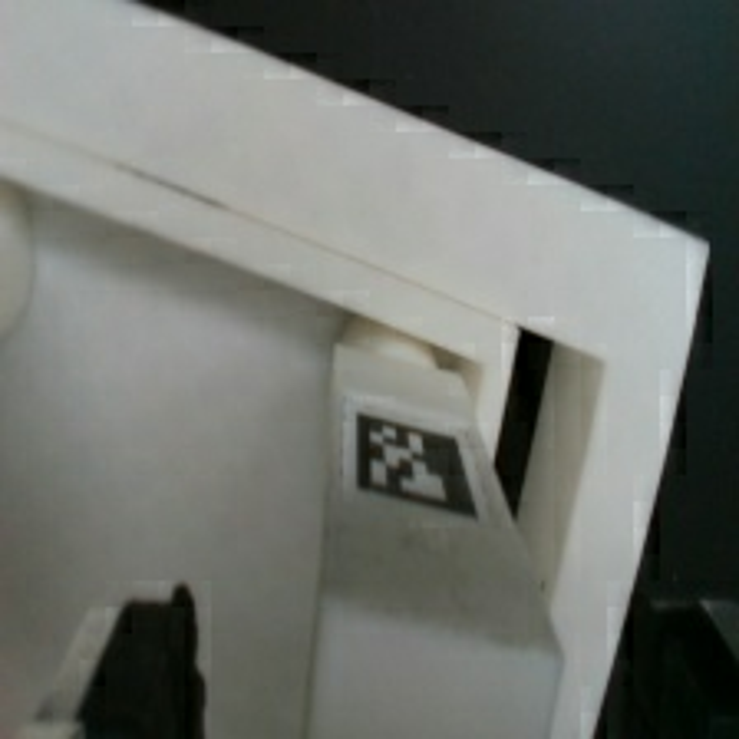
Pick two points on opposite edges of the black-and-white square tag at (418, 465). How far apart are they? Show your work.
Physical span ≈ 2.0 cm
Endpoints: (356, 450), (465, 477)
Span in pixels = √((465 - 356)² + (477 - 450)²) = 112 px
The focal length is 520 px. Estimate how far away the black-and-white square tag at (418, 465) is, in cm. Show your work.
Distance = focal length · physical span / span in pixels = 520 · 2.0 / 112 = 9.3 cm
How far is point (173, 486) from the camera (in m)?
0.16
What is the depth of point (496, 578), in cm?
7.5
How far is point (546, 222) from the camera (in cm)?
12.2
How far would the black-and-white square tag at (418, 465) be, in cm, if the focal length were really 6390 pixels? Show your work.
Distance = focal length · physical span / span in pixels = 6390 · 2.0 / 112 = 114.1 cm
